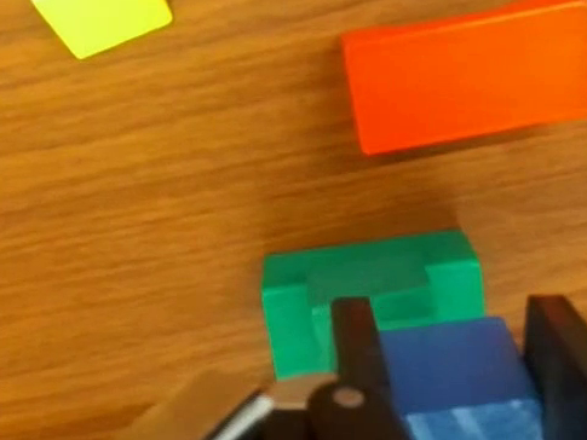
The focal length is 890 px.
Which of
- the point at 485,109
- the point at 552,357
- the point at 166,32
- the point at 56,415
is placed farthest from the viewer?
the point at 56,415

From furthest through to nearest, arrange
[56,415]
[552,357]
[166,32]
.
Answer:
[56,415]
[166,32]
[552,357]

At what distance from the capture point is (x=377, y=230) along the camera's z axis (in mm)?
264

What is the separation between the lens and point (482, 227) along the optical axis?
26.4 cm

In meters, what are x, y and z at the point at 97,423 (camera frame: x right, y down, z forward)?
(-0.063, 0.066, 0.283)

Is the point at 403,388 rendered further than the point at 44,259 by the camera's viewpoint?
No

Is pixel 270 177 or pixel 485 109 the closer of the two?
pixel 485 109

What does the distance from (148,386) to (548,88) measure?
0.493 ft

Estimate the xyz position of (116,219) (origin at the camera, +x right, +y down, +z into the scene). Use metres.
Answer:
(-0.052, 0.000, 0.265)

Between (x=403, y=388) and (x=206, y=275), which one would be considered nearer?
(x=403, y=388)

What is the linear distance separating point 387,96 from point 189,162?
0.066 meters

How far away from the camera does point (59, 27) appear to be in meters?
0.240

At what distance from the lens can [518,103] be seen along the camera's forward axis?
224 millimetres

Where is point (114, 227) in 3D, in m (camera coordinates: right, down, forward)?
(-0.053, 0.003, 0.266)

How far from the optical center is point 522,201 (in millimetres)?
261

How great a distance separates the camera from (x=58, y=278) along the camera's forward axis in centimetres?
27.0

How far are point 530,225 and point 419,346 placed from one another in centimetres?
10.6

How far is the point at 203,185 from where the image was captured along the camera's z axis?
0.859ft

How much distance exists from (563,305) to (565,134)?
107 mm

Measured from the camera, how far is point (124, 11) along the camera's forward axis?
0.785ft

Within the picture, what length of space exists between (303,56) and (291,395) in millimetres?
135

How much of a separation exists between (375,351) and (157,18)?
0.137m

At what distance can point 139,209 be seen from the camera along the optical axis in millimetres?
264
